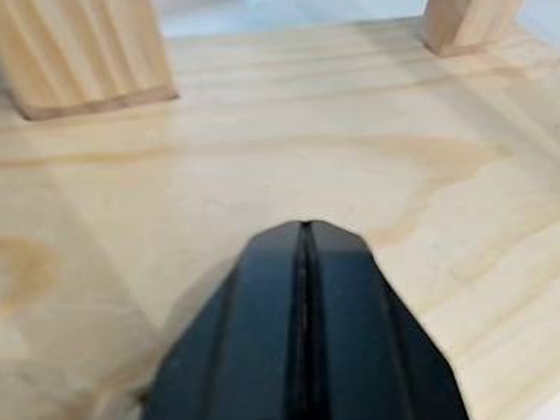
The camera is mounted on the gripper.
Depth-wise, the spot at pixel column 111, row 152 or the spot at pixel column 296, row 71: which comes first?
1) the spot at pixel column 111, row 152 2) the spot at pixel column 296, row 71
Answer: 1
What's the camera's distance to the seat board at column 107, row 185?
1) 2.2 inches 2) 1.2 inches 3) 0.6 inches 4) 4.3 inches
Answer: 4
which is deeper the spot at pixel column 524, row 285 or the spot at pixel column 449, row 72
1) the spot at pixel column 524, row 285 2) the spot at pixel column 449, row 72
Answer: 2
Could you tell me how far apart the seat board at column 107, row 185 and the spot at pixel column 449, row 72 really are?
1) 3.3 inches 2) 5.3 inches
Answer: 2
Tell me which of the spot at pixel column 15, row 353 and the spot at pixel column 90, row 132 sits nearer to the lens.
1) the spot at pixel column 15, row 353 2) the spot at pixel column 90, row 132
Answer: 1
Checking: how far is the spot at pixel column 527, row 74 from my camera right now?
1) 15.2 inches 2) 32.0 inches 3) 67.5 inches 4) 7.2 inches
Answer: 4
